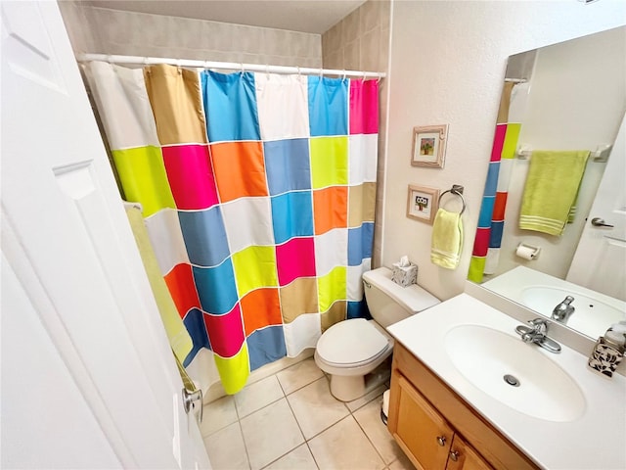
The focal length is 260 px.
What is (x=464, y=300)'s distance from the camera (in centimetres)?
122

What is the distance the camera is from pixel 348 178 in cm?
155

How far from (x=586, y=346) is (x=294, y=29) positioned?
2.26m

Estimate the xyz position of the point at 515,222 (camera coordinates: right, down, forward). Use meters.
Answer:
(0.83, -0.05, 1.05)

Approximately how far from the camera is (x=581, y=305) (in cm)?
92

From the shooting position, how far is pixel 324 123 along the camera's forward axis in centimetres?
141

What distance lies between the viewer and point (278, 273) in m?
1.52

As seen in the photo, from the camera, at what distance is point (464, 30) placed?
1.05m

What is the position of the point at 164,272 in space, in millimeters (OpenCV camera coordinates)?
(-702, 178, 1219)

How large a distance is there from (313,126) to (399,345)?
3.73ft

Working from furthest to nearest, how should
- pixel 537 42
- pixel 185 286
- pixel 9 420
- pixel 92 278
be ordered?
pixel 185 286 > pixel 537 42 > pixel 92 278 > pixel 9 420

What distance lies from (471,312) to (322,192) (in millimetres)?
956

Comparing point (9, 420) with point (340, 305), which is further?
point (340, 305)

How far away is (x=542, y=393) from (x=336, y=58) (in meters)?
2.07

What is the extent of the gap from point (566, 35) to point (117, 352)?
56.8 inches

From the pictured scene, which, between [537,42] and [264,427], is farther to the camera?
[264,427]

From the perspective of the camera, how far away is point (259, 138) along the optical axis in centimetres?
125

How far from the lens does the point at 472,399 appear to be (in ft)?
2.60

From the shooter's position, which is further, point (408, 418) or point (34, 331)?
point (408, 418)

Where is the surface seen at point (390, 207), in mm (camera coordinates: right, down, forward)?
(493, -177, 1631)

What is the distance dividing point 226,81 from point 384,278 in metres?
1.36

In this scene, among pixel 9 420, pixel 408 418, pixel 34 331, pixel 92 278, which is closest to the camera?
pixel 9 420

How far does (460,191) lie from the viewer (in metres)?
1.20
